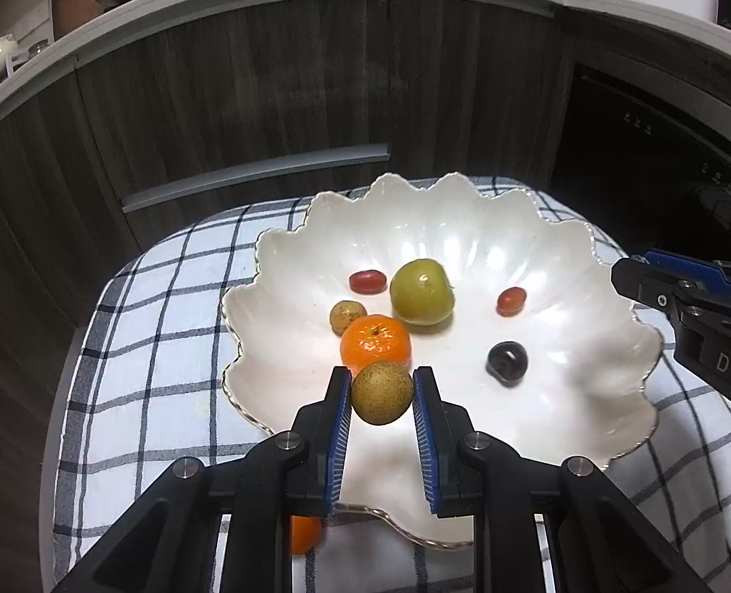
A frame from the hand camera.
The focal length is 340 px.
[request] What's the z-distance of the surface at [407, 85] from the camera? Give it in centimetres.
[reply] 54.8
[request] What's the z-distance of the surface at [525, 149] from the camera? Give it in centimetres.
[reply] 68.9
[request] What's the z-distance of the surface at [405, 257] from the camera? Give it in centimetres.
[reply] 29.7
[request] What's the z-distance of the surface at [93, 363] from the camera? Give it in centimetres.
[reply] 23.4
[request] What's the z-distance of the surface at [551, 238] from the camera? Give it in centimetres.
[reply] 25.8
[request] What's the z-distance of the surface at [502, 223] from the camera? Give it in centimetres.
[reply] 28.3
